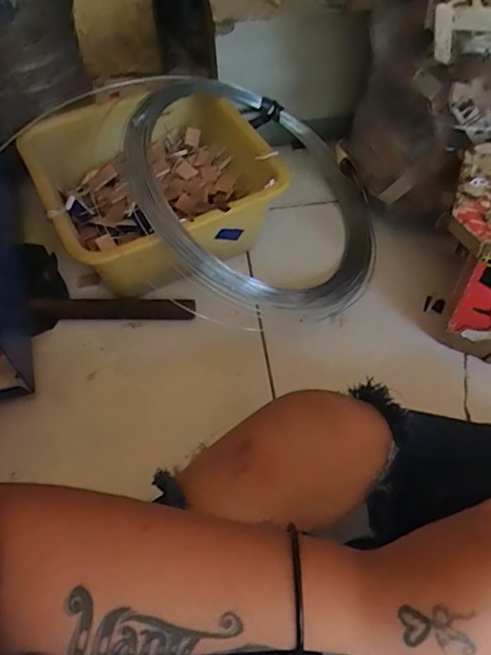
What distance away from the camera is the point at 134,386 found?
598mm

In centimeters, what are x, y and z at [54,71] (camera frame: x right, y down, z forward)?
(-24.5, -32.9, 67.2)

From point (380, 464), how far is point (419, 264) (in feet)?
1.223

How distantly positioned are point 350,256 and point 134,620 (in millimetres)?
528

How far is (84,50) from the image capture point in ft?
2.934

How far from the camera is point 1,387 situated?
0.568 m

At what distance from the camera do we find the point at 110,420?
22.90 inches

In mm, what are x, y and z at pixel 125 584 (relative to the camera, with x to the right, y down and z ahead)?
(-56, 120, 244)

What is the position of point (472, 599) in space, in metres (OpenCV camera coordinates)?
(0.098, 0.117, 0.225)

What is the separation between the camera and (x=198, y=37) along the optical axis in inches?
39.88

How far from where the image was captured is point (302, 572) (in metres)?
0.251

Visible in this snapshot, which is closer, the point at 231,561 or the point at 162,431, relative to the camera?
the point at 231,561

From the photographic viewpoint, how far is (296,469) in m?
0.370

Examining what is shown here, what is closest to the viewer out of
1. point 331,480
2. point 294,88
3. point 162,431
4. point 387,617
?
point 387,617

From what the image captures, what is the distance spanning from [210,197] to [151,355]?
218 millimetres

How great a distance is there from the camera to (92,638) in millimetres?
240

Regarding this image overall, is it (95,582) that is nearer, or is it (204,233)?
(95,582)

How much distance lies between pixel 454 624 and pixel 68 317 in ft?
1.743

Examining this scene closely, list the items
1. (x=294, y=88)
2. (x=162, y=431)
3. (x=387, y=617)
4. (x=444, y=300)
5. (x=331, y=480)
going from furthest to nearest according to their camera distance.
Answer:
(x=294, y=88), (x=444, y=300), (x=162, y=431), (x=331, y=480), (x=387, y=617)

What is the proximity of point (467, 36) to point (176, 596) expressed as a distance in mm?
564

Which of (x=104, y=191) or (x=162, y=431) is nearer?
(x=162, y=431)

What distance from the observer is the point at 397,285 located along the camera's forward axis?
0.667 meters

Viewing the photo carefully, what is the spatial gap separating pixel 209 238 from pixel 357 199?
0.228 metres
